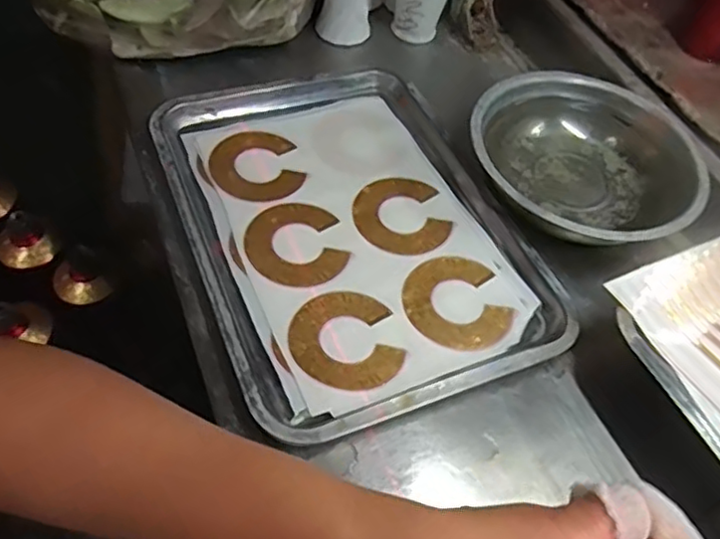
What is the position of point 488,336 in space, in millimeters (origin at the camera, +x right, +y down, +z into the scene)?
(96, 50, 492)

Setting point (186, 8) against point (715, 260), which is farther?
point (186, 8)

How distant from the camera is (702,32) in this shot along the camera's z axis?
2.326 ft

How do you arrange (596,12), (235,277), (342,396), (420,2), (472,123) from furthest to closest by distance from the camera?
(596,12)
(420,2)
(472,123)
(235,277)
(342,396)

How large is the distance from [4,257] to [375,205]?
0.451 meters

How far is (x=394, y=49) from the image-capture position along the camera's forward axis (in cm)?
72.3

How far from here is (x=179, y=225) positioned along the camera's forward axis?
1.678ft

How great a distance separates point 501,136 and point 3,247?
563mm

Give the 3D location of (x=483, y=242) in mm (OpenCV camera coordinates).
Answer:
(104, -23, 550)

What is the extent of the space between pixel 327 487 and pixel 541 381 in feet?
0.903

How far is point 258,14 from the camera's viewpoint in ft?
2.020

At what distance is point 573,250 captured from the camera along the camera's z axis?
0.567 meters

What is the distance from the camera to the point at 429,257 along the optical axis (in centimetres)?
53.5

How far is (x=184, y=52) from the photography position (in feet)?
2.086

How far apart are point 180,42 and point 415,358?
38.6 cm

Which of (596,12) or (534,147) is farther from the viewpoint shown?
(596,12)

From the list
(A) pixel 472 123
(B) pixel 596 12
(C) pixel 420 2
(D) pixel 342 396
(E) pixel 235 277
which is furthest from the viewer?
(B) pixel 596 12

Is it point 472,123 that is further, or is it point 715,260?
point 472,123

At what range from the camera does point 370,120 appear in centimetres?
61.4

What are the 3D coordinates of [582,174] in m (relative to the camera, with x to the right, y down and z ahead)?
(0.204, -0.088, 0.601)

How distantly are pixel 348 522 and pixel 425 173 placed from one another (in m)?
0.392

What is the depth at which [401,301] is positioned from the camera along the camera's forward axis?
1.650 feet

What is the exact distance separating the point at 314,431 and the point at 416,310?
13.2 centimetres
